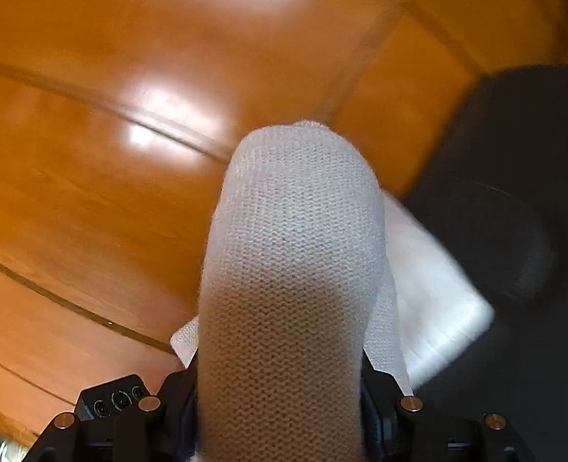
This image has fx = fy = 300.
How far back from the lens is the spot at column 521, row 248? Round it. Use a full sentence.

Seen from the camera, the spot at column 521, row 248 lies at a depth of 0.22 metres.

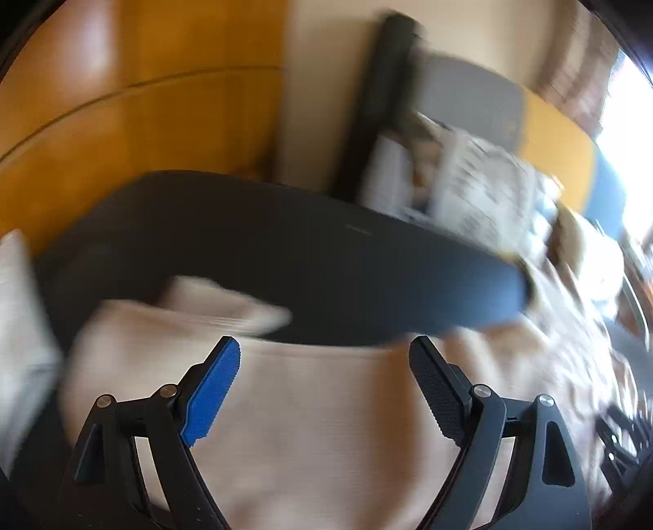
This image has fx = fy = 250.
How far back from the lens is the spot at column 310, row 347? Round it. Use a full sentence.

Seen from the camera, the spot at column 310, row 347 lies at a depth of 0.16 metres.

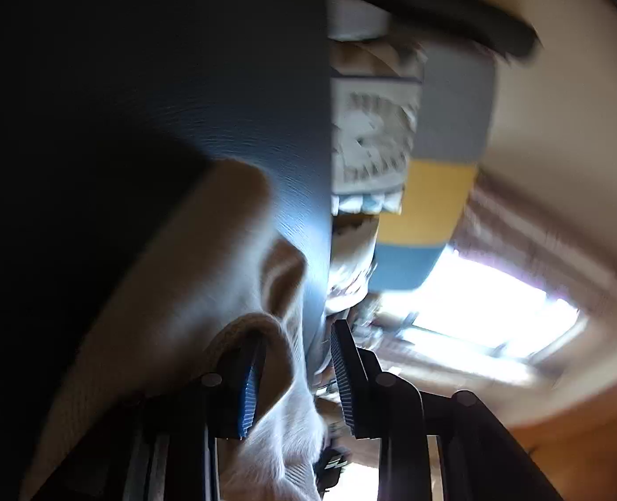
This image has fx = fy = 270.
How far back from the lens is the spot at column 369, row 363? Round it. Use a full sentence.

Seen from the camera, the spot at column 369, row 363 lies at a depth of 0.09 metres.

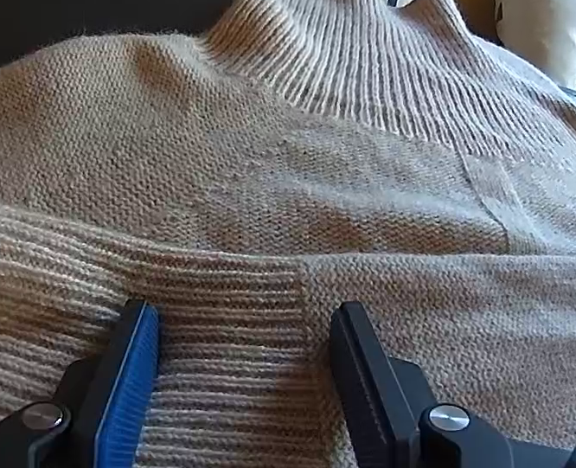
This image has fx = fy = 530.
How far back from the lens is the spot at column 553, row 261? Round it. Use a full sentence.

Seen from the camera, the spot at column 553, row 261 lies at a depth of 0.16 metres.

